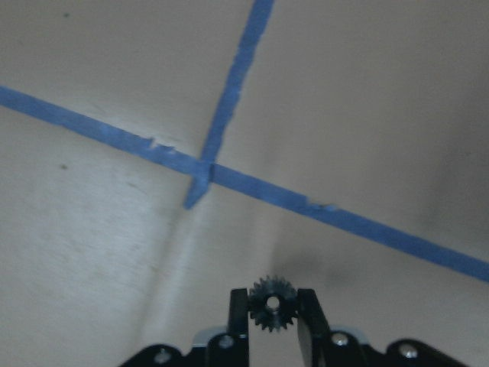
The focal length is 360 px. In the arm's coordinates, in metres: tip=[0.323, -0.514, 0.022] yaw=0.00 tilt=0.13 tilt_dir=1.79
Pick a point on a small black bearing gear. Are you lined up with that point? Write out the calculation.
Small black bearing gear: at (272, 298)
Going straight down, the gripper lands at: (272, 311)
Offset right in the image ≈ 0.000 m
Offset up in the image ≈ 0.007 m
Image right, in the arm's axes = (cos(yaw), sin(yaw)) = (cos(0.00), sin(0.00)) = (1.000, 0.000)
Image up, in the arm's axes = (-sin(yaw), cos(yaw)) = (0.000, 1.000)
Move = offset right × image right + offset up × image up = 0.000 × (1.000, 0.000) + 0.007 × (0.000, 1.000) = (0.000, 0.007) m
Goal = tip + move = (0.323, -0.514) + (0.000, 0.007) = (0.323, -0.507) m
Length of the move = √(0.000² + 0.007²) = 0.007 m
Lined up (within 0.02 m)? 0.007 < 0.02, so yes
